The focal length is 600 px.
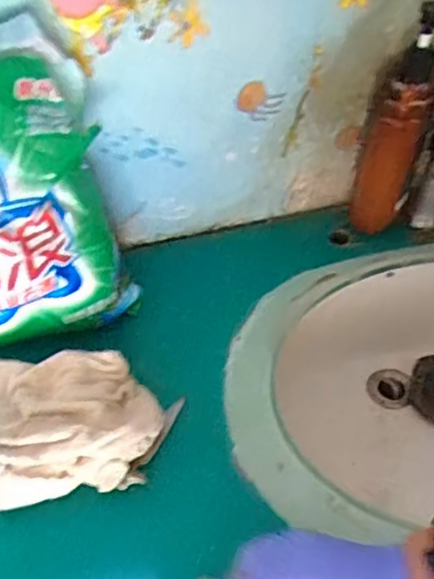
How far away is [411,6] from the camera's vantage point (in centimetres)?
62.1

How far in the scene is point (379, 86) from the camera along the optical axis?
2.059 ft

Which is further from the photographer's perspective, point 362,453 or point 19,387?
point 362,453

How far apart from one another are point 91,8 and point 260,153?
22.8 centimetres

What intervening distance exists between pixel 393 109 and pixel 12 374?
437 mm

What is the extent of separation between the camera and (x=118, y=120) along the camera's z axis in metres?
0.617

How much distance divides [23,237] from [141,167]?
0.175 meters

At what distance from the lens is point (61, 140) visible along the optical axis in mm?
521

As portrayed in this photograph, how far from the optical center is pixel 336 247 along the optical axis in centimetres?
73.0

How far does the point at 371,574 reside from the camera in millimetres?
402

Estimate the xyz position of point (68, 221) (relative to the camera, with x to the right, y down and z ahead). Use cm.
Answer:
(-13.1, -5.7, 54.3)

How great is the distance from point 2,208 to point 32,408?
0.171 m

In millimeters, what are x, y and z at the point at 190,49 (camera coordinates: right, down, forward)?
(-25, -208, 588)

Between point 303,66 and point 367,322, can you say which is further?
point 367,322

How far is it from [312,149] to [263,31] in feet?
0.491

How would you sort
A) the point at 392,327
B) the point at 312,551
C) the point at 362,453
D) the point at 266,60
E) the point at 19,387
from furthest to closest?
the point at 392,327 > the point at 362,453 > the point at 266,60 > the point at 19,387 > the point at 312,551

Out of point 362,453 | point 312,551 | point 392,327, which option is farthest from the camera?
point 392,327

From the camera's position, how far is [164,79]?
601mm

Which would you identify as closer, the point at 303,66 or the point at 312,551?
the point at 312,551

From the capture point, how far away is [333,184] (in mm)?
739

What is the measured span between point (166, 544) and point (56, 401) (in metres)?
0.153

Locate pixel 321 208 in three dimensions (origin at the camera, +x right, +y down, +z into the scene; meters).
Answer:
(0.122, -0.090, 0.752)

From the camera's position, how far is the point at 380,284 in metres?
0.731
